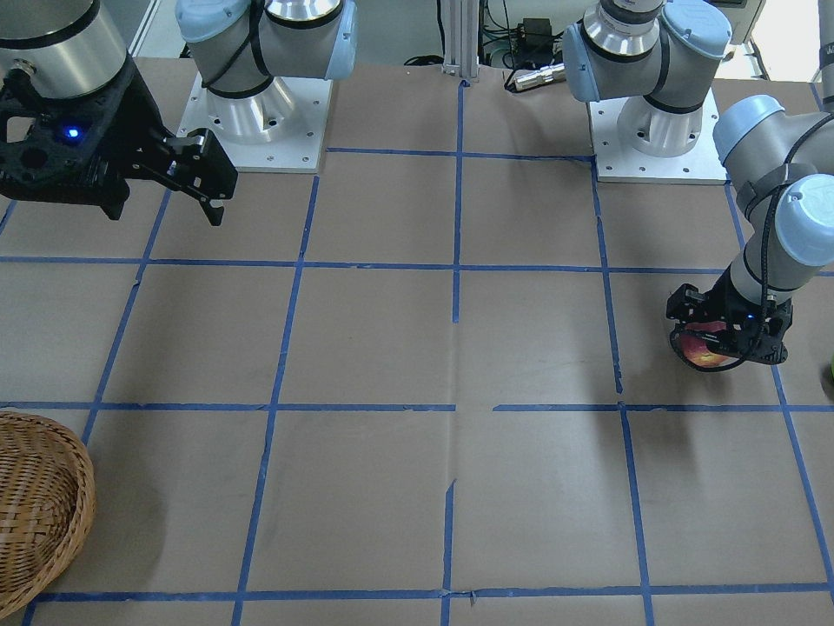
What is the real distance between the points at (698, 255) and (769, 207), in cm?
40.9
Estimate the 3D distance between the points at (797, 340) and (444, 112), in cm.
73.6
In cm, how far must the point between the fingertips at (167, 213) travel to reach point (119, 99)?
16.2
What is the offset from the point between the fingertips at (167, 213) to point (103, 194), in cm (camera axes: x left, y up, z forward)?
-4.9, -1.6, -16.5
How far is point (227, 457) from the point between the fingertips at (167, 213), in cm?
37.2
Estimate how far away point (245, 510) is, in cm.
76.9
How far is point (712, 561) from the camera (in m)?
0.768
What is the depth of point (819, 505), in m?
0.806
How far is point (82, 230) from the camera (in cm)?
97.2
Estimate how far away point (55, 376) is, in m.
0.847
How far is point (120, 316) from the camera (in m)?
0.901
